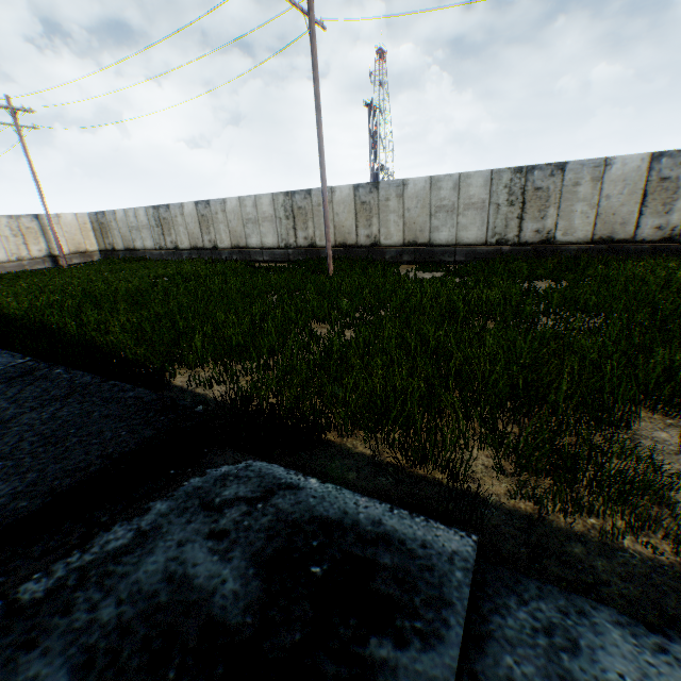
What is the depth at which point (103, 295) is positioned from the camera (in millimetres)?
12680

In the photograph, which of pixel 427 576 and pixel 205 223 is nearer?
pixel 427 576

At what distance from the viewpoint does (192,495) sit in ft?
9.95

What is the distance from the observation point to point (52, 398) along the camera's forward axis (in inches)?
167

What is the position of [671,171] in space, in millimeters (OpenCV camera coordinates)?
(10997, -5595, 11297)

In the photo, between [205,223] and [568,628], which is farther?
[205,223]

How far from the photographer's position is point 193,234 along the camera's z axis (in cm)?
2231

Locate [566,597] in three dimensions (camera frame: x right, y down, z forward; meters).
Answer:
(1.58, 1.79, 2.37)

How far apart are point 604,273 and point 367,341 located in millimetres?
9078

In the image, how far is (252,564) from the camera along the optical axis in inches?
91.3

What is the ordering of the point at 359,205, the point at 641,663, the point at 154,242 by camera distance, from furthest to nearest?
the point at 154,242 > the point at 359,205 > the point at 641,663

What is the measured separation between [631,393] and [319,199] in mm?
16046

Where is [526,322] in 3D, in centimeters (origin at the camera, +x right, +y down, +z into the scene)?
(382, -36, 700)

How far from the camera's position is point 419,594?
7.04 feet

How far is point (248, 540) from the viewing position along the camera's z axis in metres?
2.54

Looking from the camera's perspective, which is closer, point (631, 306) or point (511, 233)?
point (631, 306)

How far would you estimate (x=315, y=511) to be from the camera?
2.89 metres

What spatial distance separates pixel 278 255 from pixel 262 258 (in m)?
1.22

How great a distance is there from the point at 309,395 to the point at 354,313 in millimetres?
4075

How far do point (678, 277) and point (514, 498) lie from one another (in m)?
10.2

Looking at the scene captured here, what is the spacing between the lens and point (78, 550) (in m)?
2.38

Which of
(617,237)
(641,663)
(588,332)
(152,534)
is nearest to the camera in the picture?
(641,663)

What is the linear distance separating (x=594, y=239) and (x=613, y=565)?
45.5ft
